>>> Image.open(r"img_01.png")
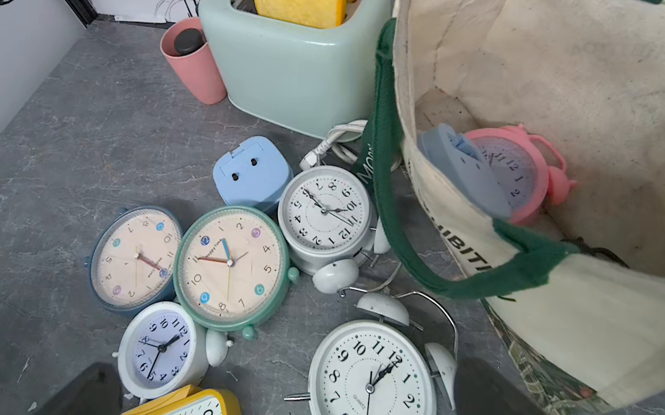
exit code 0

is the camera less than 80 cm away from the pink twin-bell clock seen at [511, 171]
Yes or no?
yes

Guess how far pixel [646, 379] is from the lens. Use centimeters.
about 22.9 cm

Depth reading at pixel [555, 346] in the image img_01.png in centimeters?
about 27.1 cm

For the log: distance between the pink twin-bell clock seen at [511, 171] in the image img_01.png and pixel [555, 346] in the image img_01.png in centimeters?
about 18.2 cm

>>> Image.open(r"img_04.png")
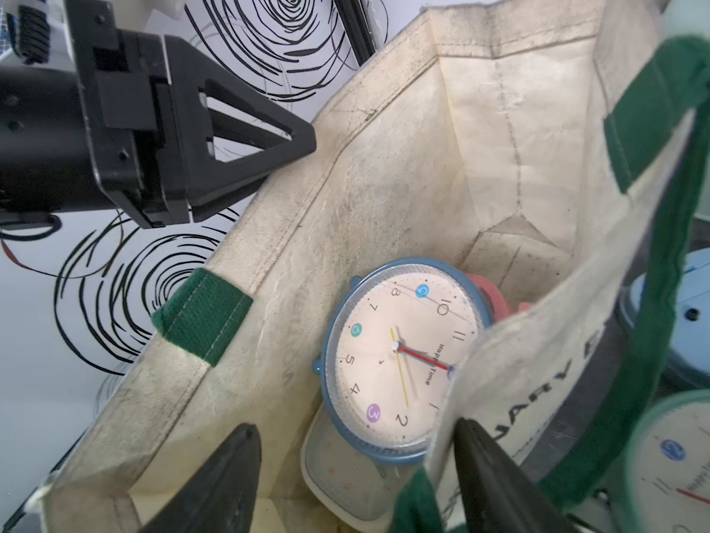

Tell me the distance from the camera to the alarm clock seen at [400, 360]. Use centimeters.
about 19.7 cm

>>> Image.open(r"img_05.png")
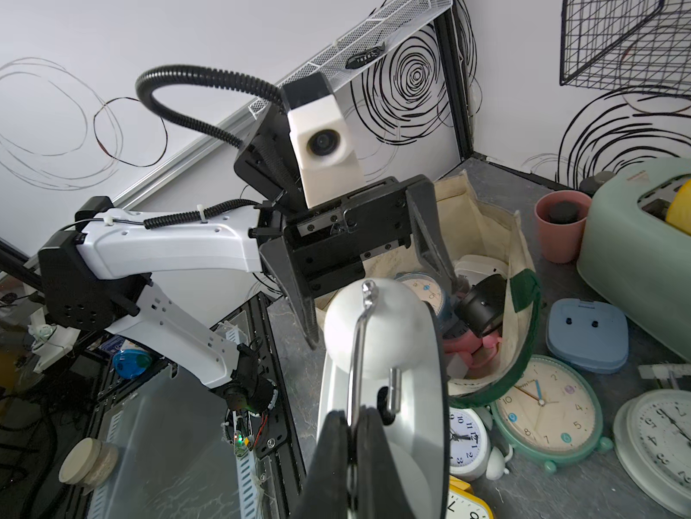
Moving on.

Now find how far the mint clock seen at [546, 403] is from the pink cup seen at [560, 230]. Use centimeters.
about 24.5 cm

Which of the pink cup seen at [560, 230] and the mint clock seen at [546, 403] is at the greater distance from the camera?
the pink cup

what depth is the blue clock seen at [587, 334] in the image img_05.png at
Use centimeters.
about 40.0 cm

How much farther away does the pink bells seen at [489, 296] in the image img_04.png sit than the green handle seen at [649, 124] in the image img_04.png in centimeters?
about 9.2 cm

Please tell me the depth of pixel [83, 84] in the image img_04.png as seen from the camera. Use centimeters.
about 10.7 cm

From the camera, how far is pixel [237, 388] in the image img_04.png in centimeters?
about 17.9 cm

